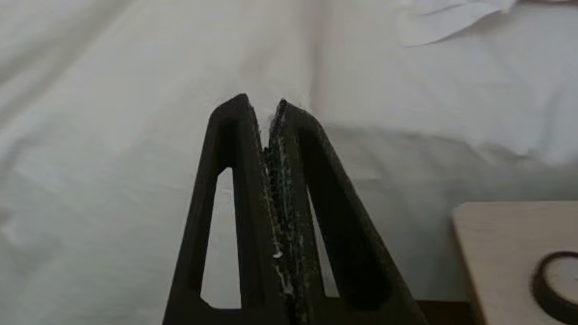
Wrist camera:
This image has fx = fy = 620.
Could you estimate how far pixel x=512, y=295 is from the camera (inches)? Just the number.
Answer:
18.8
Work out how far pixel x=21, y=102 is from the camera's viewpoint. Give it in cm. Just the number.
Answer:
47.9
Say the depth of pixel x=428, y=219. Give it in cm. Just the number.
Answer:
59.6
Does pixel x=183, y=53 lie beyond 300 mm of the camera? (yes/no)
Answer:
Yes.
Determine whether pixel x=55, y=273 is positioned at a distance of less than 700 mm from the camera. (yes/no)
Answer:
Yes.
